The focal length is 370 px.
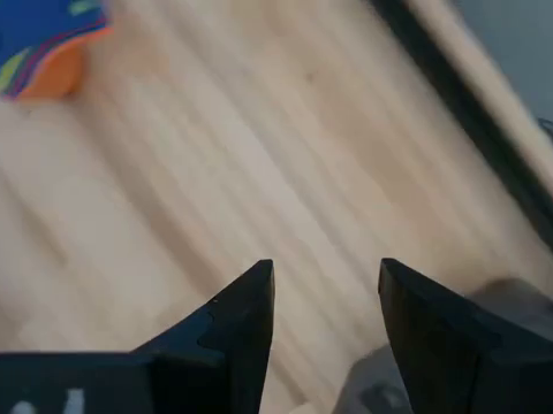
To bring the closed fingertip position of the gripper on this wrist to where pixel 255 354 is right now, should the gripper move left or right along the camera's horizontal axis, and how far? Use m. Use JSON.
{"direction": "left", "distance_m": 0.020}

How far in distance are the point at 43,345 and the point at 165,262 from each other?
0.206 meters

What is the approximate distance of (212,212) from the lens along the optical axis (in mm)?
349

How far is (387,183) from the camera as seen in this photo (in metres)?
0.298

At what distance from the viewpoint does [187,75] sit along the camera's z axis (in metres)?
0.334

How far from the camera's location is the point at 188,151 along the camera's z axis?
34.6cm

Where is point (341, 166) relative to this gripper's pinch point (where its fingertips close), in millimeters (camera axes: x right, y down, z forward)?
(38, -53, 198)

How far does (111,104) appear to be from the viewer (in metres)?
0.361

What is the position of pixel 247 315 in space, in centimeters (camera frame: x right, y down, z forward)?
(-0.5, 2.0, 7.0)

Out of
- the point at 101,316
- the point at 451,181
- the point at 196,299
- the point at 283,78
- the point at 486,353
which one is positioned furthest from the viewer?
the point at 101,316

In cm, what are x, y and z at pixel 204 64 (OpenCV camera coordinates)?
(-6.2, -12.3, 32.7)

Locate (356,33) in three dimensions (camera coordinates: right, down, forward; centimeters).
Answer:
(6.2, -13.3, 28.5)

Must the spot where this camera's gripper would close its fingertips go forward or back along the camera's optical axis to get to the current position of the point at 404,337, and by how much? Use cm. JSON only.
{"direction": "back", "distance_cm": 2.2}

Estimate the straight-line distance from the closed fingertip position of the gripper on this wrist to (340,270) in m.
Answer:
0.221

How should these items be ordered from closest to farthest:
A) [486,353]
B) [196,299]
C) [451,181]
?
[486,353], [451,181], [196,299]

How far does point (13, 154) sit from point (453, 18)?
0.437 metres

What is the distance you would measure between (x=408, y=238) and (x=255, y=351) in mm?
249

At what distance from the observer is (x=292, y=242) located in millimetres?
331

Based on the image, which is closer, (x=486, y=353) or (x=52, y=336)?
(x=486, y=353)

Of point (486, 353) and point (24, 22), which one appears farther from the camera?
point (24, 22)

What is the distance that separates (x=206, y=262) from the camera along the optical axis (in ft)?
1.183

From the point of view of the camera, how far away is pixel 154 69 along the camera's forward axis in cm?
34.2

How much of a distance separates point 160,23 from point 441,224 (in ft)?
0.962

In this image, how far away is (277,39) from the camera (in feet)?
1.000

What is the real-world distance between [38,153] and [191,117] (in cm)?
18.2

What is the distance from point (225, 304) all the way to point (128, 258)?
1.124 feet
